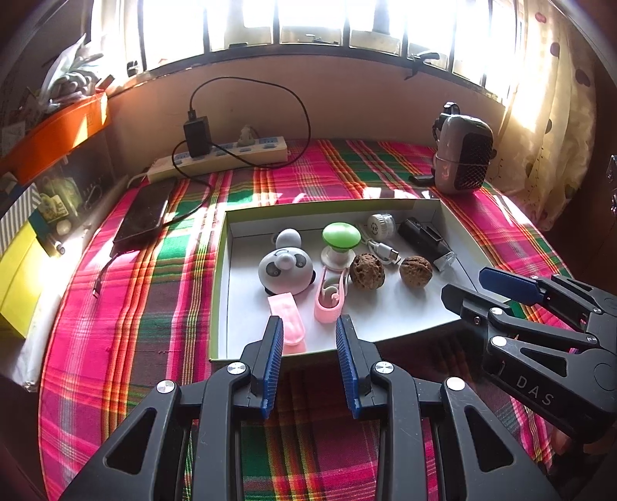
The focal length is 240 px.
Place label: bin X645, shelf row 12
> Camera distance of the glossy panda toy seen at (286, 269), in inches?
7.4in.
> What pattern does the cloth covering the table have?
A multicoloured plaid
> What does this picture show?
Black robot grippers reach toward a shallow white box of small items, including two walnuts and a panda-like figure, on a brightly coloured tablecloth by a window.
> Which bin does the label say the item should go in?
Bin X645
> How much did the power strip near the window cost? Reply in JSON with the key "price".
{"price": "can't tell from the photo"}
